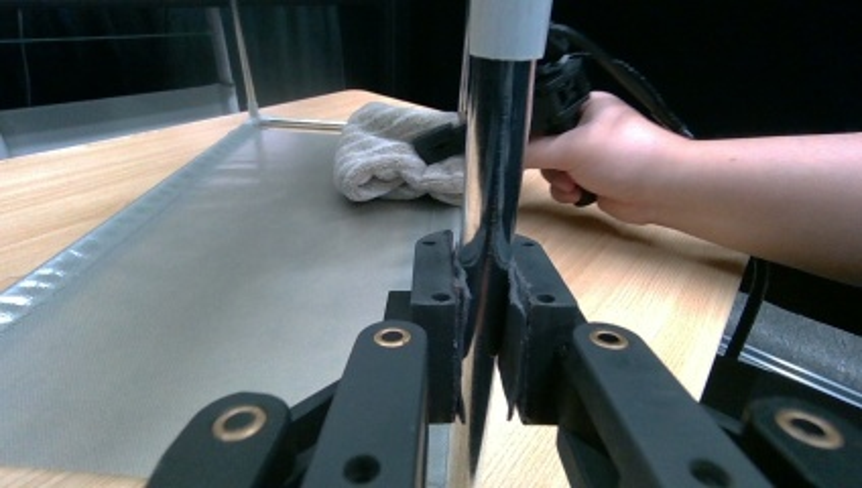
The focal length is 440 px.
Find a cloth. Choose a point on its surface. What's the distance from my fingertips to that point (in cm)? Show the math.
Where the fingertips would meet: pixel (469, 273), depth ≈ 11.4 cm
Cloth: pixel (381, 169), depth ≈ 36.3 cm
Ahead = object depth - fingertip depth = 36.3 - 11.4 = 24.9 cm
Right of the fingertips ≈ -5.1 cm
Down from the fingertips ≈ -6.9 cm
Straight-line distance = sqrt(ahead^2 + right^2 + down^2) = sqrt(24.9^2 + (-5.1)^2 + (-6.9)^2) = 26.3 cm
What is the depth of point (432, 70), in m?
1.53
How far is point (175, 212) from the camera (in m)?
0.36
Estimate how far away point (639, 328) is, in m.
0.27
